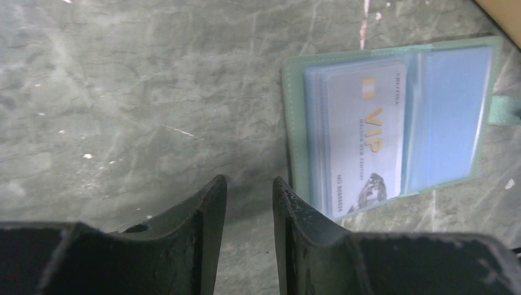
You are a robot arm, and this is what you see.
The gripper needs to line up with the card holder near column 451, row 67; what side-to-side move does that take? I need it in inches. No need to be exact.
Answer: Right: 5 in
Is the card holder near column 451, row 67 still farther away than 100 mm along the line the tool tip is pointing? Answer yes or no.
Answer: No
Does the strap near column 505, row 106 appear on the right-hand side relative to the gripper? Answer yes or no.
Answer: Yes
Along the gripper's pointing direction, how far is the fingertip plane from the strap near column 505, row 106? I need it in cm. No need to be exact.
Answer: 8 cm
